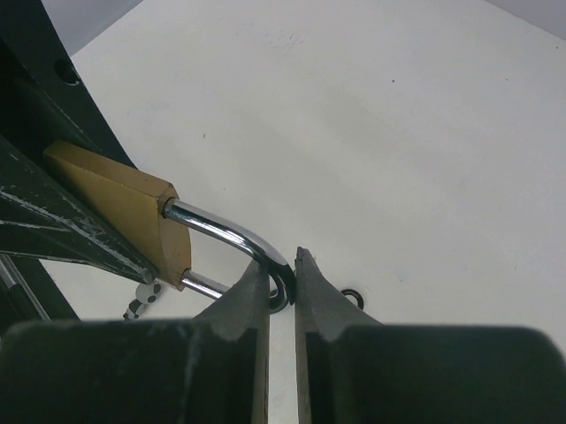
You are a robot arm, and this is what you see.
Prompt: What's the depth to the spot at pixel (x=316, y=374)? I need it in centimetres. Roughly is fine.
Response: 5 cm

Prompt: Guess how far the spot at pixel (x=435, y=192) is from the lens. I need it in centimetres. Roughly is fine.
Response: 41 cm

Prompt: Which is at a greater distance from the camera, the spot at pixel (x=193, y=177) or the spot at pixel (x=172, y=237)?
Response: The spot at pixel (x=193, y=177)

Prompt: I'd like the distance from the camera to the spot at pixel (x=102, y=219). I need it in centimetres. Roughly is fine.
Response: 14 cm

